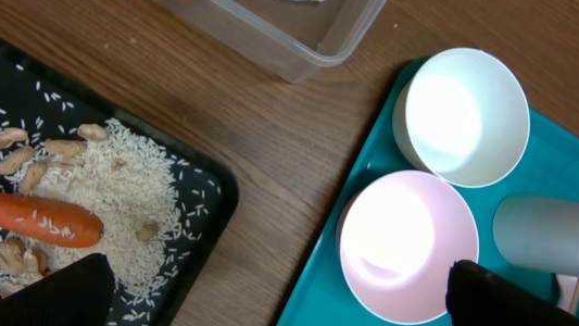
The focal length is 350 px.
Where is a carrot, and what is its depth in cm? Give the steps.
Position in the image: (21, 213)
Endpoints: (12, 229), (20, 195)
Span in the image = √((20 − 12)² + (229 − 195)²) = 35 px
Real span ≈ 2.4 cm
Depth = focal length × real span ÷ span in the image = 350 × 2.4 ÷ 35 = 24.0 cm
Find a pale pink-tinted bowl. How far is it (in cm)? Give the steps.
Position in the image: (402, 293)
Endpoints: (366, 307), (443, 181)
Span in the image = √((443 − 366)² + (307 − 181)²) = 148 px
Real span ≈ 12.1 cm
Depth = focal length × real span ÷ span in the image = 350 × 12.1 ÷ 148 = 28.6 cm
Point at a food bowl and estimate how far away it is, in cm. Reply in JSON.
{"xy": [462, 108], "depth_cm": 34.7}
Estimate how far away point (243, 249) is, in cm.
30.2
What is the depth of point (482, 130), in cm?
34.0
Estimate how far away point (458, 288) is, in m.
0.091
